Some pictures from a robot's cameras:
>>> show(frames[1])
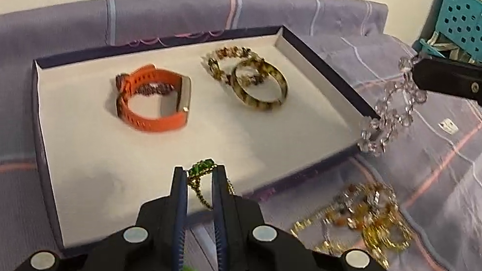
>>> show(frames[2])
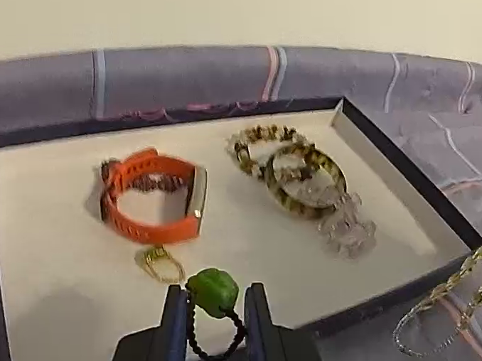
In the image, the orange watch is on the left.
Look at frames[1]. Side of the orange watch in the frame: left.
